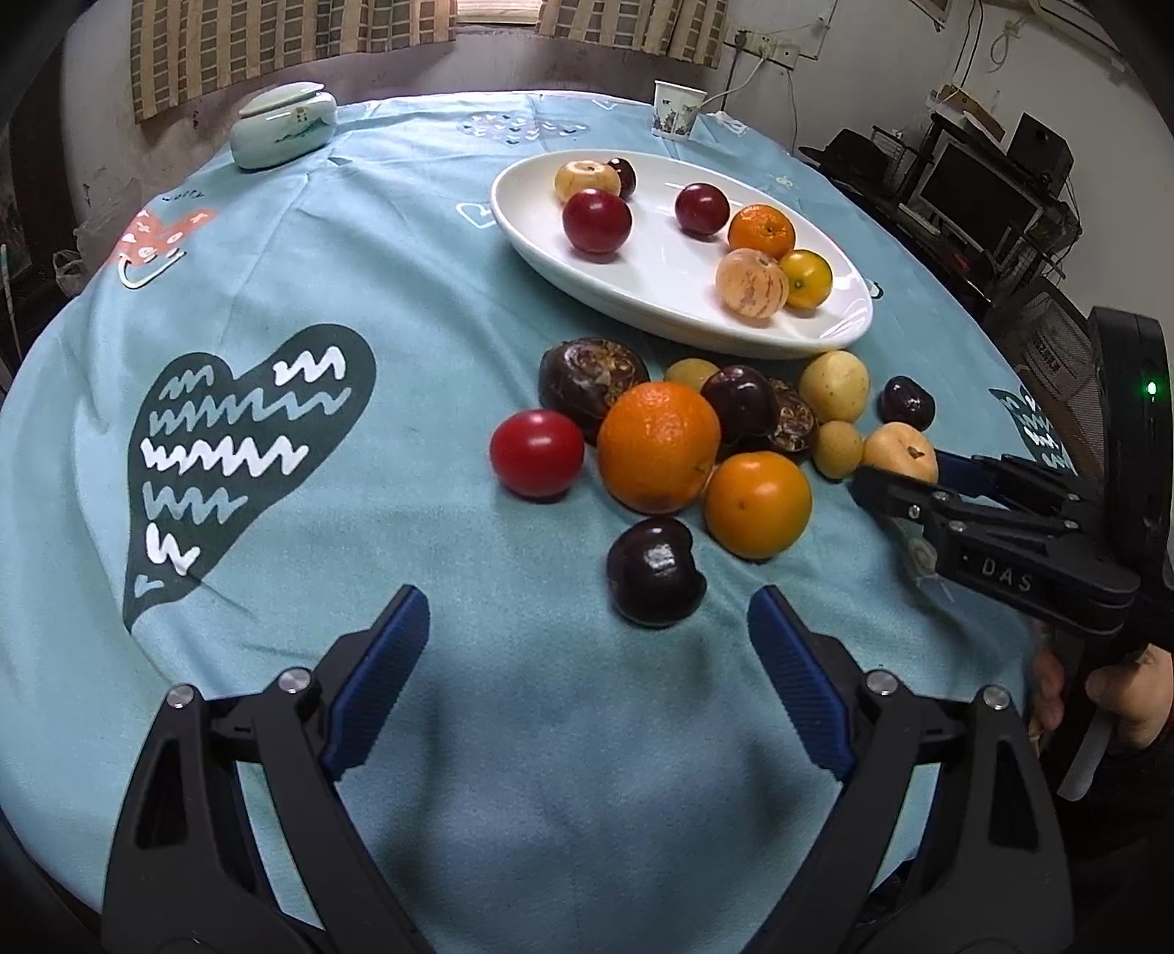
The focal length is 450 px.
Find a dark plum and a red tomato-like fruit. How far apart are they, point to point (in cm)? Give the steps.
Dark plum: pixel (654, 573), depth ≈ 12.9 cm
Red tomato-like fruit: pixel (538, 453), depth ≈ 14.5 cm
Offset in the image plane ≈ 5.0 cm
Depth offset = 14.5 - 12.9 = 1.6 cm
Straight-line distance = √(offset in the image plane² + depth offset²) = √(5.0² + 1.6²) = 5.2 cm
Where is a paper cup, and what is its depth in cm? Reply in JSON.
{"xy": [677, 111], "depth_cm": 45.4}
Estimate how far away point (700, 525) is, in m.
0.160
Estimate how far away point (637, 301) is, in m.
0.178
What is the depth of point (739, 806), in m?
0.102
